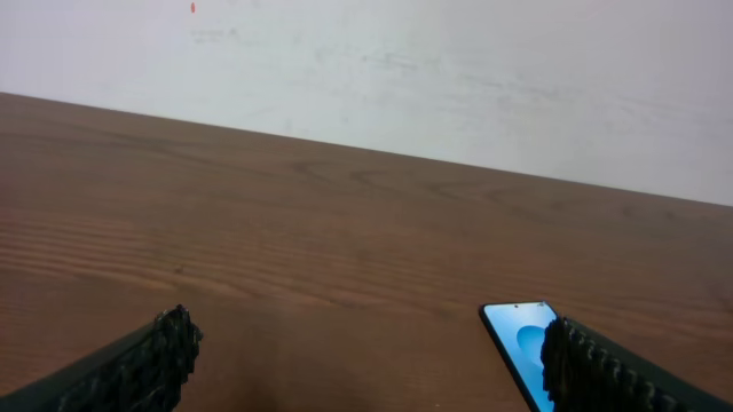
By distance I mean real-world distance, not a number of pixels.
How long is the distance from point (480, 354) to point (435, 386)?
5.4 centimetres

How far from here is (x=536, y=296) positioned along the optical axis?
0.379 m

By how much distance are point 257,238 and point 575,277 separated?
1.155 feet

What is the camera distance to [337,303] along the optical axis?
1.061ft

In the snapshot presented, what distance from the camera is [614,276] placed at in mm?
434

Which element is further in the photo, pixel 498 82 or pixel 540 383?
pixel 498 82

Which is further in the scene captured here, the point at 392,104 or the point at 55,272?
the point at 392,104

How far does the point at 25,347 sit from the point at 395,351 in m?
0.252

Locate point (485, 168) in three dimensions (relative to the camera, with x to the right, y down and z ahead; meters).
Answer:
(0.197, -0.064, 0.638)

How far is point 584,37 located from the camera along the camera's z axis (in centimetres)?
53.8

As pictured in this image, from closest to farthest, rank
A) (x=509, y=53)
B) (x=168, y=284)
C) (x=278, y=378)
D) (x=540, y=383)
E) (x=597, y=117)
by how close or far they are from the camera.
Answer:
(x=278, y=378) < (x=540, y=383) < (x=168, y=284) < (x=509, y=53) < (x=597, y=117)

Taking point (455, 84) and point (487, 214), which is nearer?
point (487, 214)

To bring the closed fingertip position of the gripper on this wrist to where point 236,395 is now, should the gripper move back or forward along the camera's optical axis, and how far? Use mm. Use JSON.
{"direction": "forward", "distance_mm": 146}

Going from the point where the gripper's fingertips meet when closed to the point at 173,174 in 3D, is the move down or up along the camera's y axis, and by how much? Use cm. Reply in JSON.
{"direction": "up", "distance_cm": 7.2}

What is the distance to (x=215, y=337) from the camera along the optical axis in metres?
0.274

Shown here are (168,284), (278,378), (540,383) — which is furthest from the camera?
(168,284)

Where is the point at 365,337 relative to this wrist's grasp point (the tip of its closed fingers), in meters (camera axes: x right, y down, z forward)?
(-0.002, 0.072, 0.204)

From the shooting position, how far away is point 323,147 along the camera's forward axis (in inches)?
23.27

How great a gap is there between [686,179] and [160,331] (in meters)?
0.855

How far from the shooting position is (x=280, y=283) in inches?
13.02

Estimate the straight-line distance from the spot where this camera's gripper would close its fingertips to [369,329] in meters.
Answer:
0.222

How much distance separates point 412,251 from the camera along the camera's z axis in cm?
40.7

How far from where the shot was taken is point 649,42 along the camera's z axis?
0.546 metres

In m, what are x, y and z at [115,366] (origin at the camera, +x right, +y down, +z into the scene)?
(-0.049, 0.031, 0.070)

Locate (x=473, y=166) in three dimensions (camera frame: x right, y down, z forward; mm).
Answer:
(177, -67, 634)

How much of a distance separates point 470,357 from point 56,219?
1.298 ft

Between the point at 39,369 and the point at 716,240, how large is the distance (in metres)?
0.815
